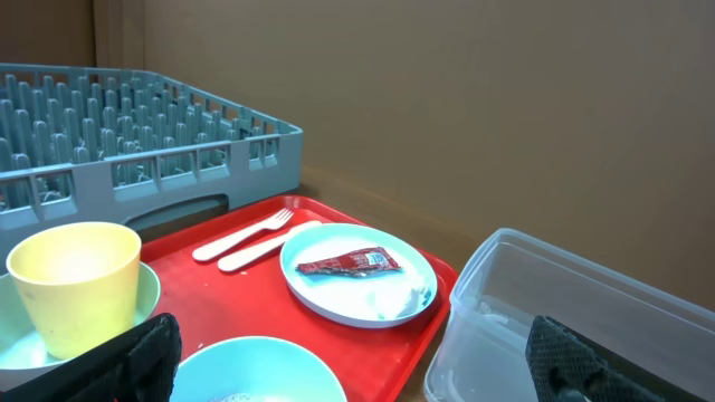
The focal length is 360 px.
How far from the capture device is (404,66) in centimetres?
59.8

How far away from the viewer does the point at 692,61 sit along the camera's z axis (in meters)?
0.425

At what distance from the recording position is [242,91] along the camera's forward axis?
79.1 centimetres

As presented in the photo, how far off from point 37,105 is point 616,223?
35.61 inches

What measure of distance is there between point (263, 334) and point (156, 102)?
0.538 metres

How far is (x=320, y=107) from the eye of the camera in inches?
27.65

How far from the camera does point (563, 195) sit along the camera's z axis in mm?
530

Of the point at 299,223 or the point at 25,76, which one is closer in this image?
the point at 299,223

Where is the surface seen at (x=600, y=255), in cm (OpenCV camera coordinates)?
(36.0, 8.1, 52.5)

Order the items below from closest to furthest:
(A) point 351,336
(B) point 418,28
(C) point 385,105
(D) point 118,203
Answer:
1. (A) point 351,336
2. (D) point 118,203
3. (B) point 418,28
4. (C) point 385,105

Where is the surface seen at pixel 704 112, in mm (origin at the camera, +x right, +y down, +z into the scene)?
(420, -105, 431)

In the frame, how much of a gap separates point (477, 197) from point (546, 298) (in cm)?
23.5

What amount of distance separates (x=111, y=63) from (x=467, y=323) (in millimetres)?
1019

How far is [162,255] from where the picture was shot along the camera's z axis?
39.7 centimetres

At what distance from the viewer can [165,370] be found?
0.288 feet

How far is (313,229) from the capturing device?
1.560 feet

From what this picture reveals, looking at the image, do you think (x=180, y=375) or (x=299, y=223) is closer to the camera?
(x=180, y=375)
